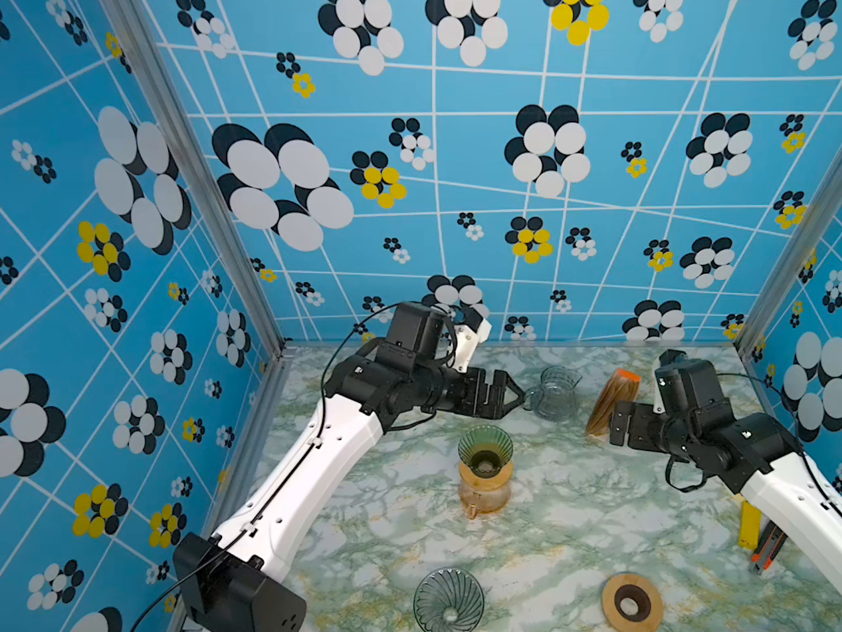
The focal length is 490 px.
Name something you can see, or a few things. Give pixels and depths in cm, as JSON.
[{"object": "amber glass carafe", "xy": [478, 493], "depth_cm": 88.7}, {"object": "grey glass dripper", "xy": [448, 603], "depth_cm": 82.2}, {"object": "right wooden dripper ring", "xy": [631, 607], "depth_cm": 83.5}, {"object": "grey glass carafe", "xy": [555, 398], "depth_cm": 103.3}]
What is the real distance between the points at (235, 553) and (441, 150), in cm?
77.2
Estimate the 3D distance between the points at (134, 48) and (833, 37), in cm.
108.1
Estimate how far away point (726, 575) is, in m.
0.87
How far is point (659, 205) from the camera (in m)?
0.99
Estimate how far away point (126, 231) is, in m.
0.76
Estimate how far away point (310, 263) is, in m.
1.09
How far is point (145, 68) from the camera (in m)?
0.77
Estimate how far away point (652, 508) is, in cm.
95.4
